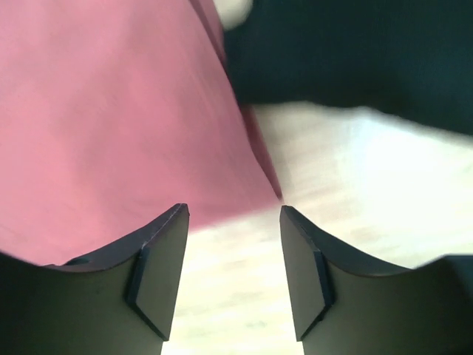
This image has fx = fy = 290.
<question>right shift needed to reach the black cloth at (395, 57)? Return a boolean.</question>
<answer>True</answer>
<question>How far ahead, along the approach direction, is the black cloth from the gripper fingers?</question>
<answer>~38 mm.</answer>
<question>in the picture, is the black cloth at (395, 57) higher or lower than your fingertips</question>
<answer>Higher.</answer>
